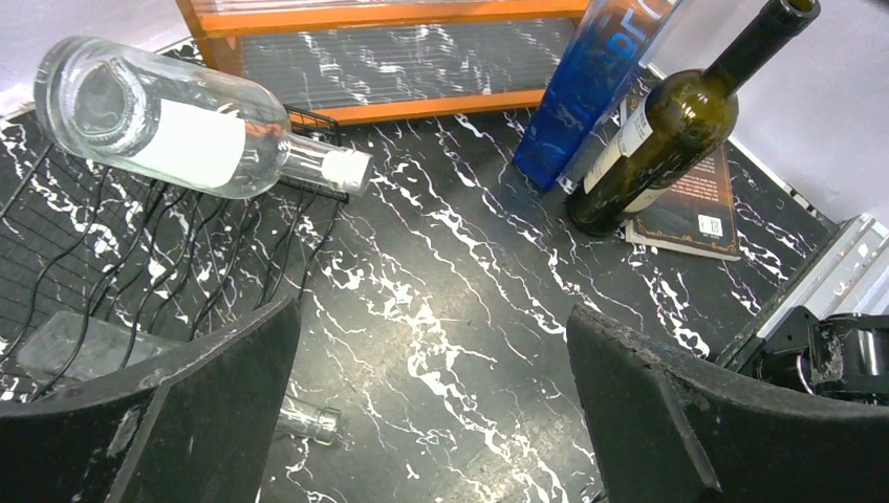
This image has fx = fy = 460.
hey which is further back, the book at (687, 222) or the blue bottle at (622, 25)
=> The book.
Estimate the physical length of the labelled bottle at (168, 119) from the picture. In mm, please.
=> Around 237 mm.
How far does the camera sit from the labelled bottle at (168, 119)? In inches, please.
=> Around 13.0 in.
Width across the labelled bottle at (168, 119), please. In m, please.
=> Around 0.089 m.
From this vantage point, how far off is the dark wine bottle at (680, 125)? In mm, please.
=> Around 366 mm.
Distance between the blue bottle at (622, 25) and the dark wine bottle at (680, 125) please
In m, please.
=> Around 0.092 m.
